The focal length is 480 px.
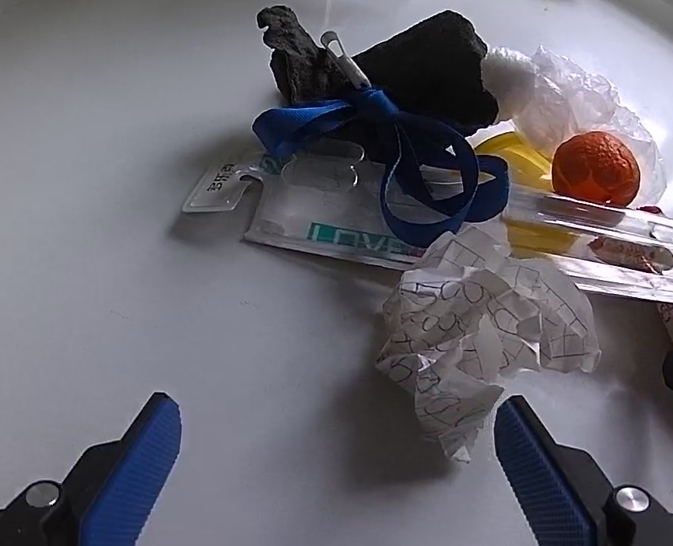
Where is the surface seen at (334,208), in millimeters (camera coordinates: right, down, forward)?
(-1, -28, 204)

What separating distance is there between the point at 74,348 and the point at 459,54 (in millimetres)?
197

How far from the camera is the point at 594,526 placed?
65 mm

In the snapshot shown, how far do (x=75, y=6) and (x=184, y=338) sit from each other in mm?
322

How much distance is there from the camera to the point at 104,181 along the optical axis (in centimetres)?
20.4

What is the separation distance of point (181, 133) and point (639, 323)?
25.1 cm

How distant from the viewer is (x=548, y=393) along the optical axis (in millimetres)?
174

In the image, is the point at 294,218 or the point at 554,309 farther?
the point at 294,218

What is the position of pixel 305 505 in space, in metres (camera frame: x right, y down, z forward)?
(-0.010, 0.075, 0.141)

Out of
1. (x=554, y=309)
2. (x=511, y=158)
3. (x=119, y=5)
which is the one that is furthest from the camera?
(x=119, y=5)

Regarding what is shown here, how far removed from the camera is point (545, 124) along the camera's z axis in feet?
0.648

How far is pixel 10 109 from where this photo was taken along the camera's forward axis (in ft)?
0.744

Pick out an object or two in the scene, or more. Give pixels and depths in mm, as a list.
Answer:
- crumpled paper ball (483, 333): 134 mm
- dark rag (417, 72): 200 mm
- blue ribbon (417, 158): 191 mm
- flat packet (331, 228): 199 mm

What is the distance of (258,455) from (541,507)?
9.5cm

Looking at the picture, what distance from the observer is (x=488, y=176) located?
18.0 cm

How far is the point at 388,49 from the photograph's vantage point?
0.697 ft

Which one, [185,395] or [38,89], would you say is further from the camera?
[38,89]

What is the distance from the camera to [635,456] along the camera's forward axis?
16.2 centimetres
